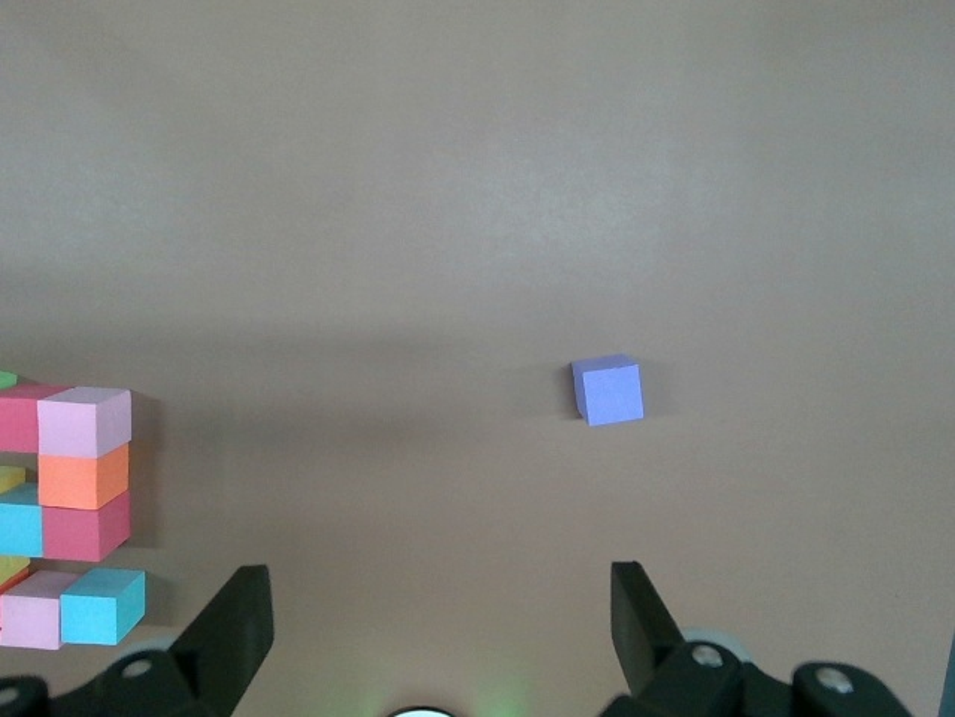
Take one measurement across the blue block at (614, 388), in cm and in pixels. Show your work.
True span ~ 6.6 cm
Opposite edges: (577, 394), (640, 385)
Span in the image = sqrt((640 - 577)**2 + (394 - 385)**2) = 64 px
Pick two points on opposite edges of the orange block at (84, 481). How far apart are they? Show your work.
True span ~ 5.8 cm
Opposite edges: (81, 457), (88, 509)
Span in the image = sqrt((88 - 81)**2 + (509 - 457)**2) = 52 px
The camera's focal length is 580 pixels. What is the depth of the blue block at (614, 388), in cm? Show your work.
Depth = focal length * true span / span in the image = 580 * 6.6 / 64 = 59.8 cm
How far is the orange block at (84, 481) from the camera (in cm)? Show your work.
Depth = focal length * true span / span in the image = 580 * 5.8 / 52 = 64.7 cm
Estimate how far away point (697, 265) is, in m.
0.643
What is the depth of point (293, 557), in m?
0.690
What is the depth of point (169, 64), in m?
0.598
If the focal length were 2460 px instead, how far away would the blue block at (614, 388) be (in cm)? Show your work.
Depth = focal length * true span / span in the image = 2460 * 6.6 / 64 = 253.7 cm
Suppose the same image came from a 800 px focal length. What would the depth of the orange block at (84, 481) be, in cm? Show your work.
Depth = focal length * true span / span in the image = 800 * 5.8 / 52 = 89.2 cm
